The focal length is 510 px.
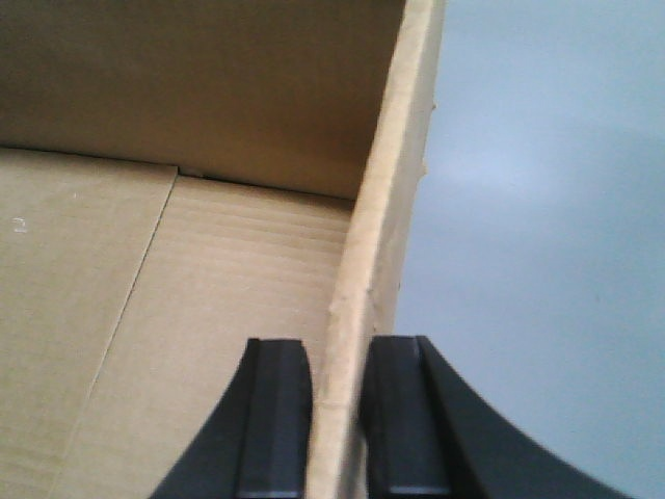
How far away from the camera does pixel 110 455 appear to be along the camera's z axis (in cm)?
27.0

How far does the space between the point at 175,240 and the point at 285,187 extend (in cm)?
7.7

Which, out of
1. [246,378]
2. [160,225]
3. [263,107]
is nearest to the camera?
[246,378]

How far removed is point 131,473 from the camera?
0.26m

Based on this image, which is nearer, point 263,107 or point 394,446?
point 394,446

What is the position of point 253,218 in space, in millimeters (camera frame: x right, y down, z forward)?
(-50, -8, 328)

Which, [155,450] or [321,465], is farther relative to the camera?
[155,450]

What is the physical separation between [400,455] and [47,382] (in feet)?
0.90

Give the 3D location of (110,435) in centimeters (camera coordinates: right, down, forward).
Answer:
(-11.7, 10.8, 27.5)

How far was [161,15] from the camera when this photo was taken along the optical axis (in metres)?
0.21

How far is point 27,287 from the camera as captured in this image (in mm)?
318

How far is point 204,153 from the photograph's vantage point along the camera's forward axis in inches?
12.38

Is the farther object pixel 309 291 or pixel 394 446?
pixel 309 291

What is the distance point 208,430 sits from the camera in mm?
81

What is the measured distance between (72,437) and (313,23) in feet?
0.80

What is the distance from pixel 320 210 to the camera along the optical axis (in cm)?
32.6

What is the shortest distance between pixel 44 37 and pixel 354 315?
8.94 inches

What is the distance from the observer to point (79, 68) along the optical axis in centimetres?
26.0

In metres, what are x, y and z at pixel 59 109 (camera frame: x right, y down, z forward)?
(-0.158, -0.071, 0.302)

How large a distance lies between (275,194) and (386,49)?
157 mm

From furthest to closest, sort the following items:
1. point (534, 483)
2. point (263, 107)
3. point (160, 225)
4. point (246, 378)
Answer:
point (160, 225)
point (263, 107)
point (246, 378)
point (534, 483)

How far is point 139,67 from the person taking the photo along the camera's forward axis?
0.25 meters

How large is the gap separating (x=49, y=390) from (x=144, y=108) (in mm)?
165
